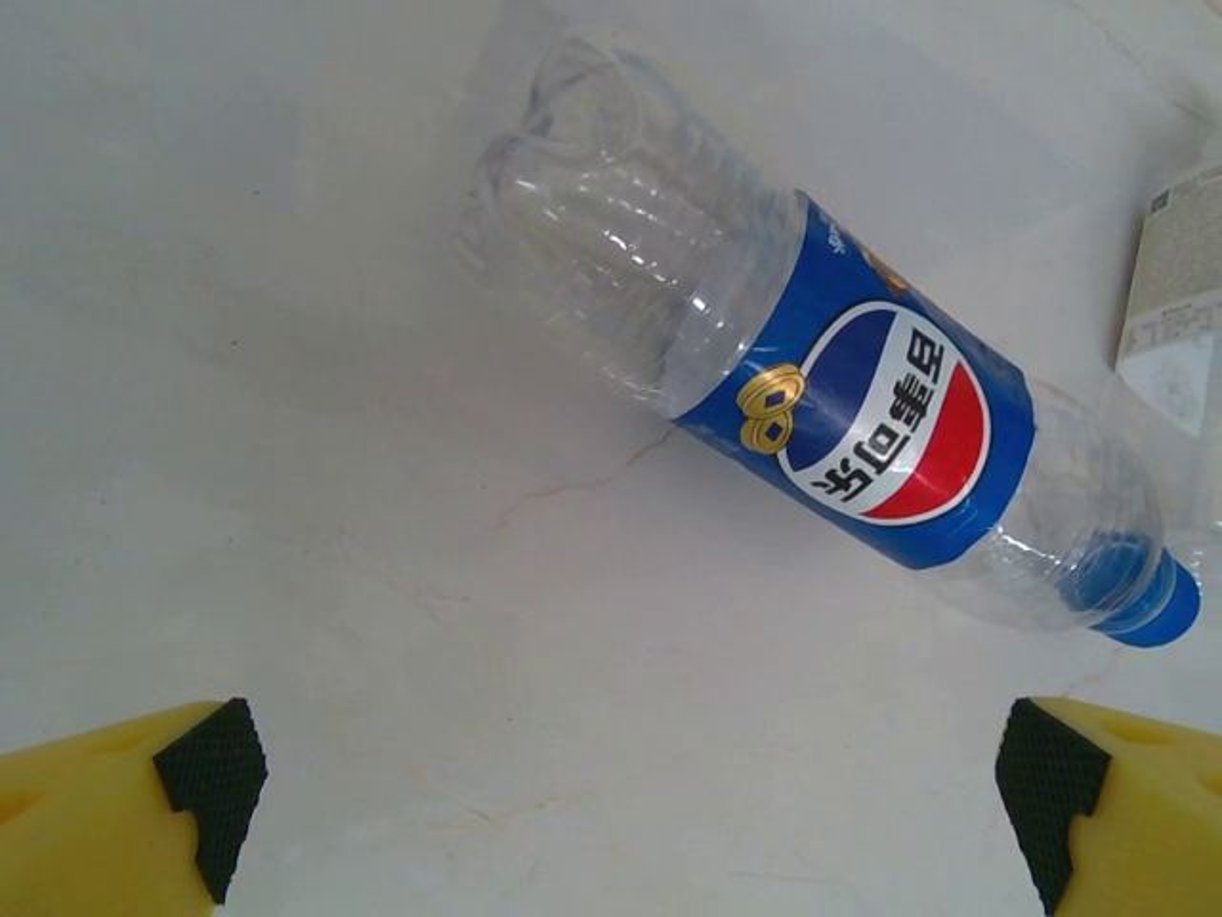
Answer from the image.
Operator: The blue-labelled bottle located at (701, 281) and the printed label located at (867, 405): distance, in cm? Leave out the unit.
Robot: 4.5
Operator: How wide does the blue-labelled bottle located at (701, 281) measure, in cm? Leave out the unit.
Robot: 5.4
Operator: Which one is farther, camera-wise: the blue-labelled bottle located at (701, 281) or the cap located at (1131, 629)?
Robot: cap
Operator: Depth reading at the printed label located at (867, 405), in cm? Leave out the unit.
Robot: 15.9
